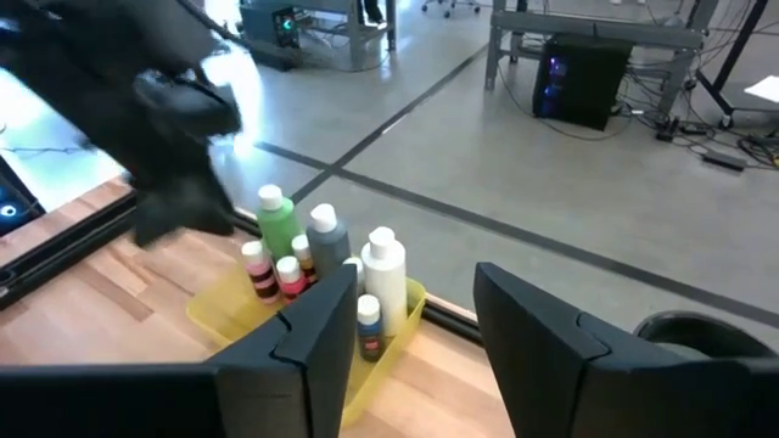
Prompt: The white cap at 369,308: offset from the fingertips, in the hand frame? Answer in centimetres. Roughly is fine. Digits only. Use signs: + is left and up and forward.
Response: [3, -20, 28]

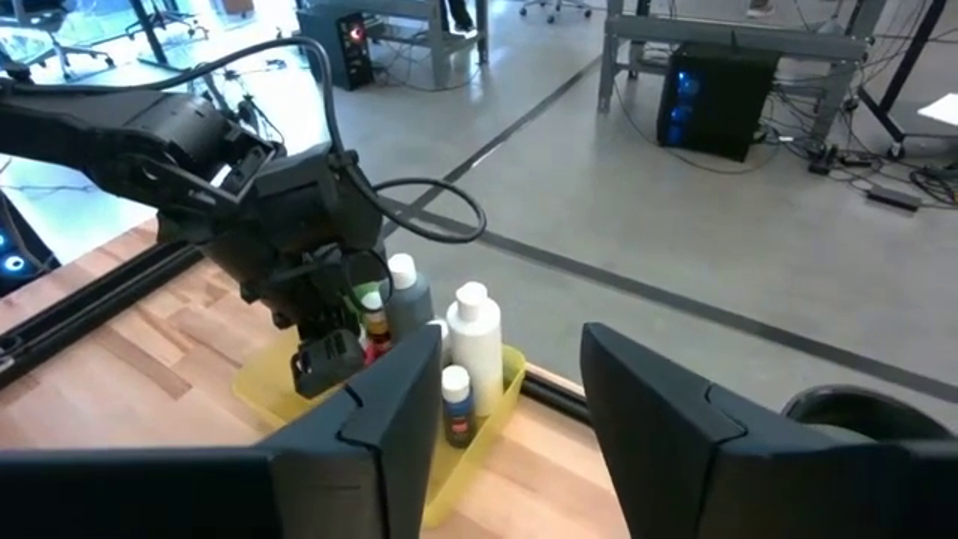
Prompt: The white cap at 454,373: offset from the fingertips, in the hand frame? Answer in centimetres. Roughly is fine. Digits only. Positive means left and up and forward.
Response: [3, -19, 28]

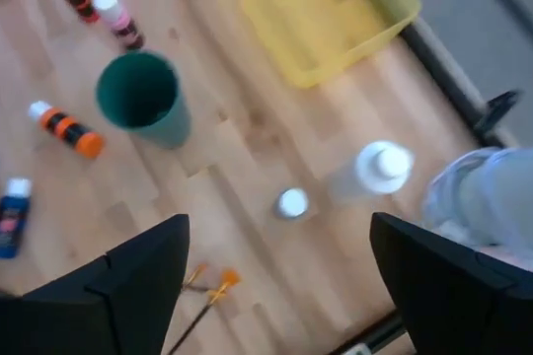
Prompt: The dark green cup: offset from the fingertips, in the hand frame? Answer in centimetres. Roughly is fine. Digits only. Use signs: + is left and up and forward.
Response: [15, 1, 30]

